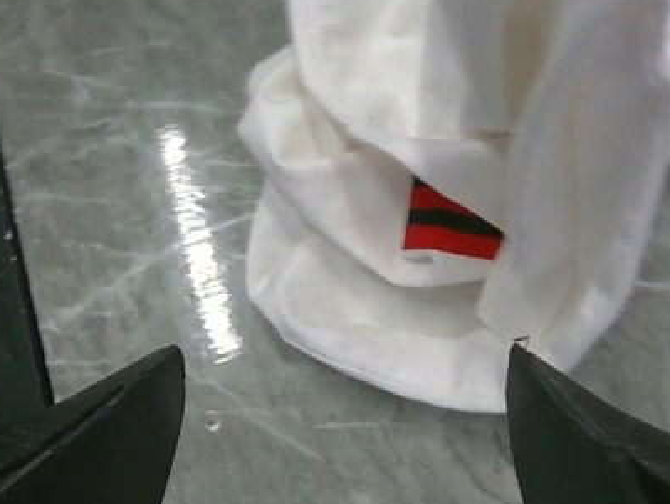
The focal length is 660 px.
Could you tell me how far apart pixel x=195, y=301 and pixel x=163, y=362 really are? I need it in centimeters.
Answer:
19.8
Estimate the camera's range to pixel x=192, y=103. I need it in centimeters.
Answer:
35.8
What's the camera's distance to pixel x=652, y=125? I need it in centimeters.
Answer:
16.1
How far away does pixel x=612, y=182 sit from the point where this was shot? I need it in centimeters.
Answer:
17.9
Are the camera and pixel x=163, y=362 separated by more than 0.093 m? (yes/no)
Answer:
Yes
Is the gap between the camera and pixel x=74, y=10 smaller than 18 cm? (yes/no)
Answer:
No
